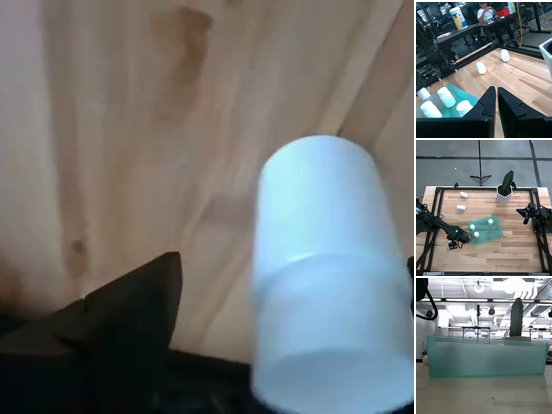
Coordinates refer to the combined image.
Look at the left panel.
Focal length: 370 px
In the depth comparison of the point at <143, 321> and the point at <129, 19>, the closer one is the point at <143, 321>.
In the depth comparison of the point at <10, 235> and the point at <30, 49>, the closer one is the point at <30, 49>.
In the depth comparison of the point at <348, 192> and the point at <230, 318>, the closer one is the point at <348, 192>.
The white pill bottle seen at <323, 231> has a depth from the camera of 3.3 inches.
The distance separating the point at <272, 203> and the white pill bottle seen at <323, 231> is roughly 0.8 inches.
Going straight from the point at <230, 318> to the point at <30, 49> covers 5.6 inches.
